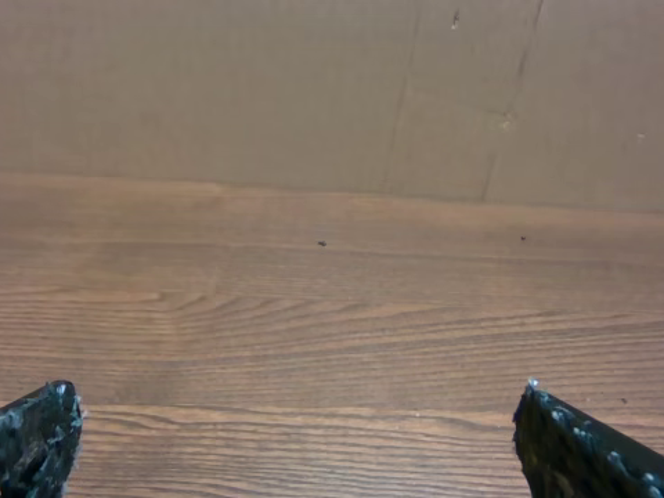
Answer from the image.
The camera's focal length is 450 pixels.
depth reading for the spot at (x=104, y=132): 56.5 cm.
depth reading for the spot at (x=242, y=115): 57.4 cm.
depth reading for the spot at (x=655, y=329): 43.3 cm.
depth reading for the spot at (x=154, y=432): 27.0 cm.
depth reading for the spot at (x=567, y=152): 64.1 cm.
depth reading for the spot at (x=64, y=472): 8.5 cm.
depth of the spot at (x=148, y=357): 32.2 cm.
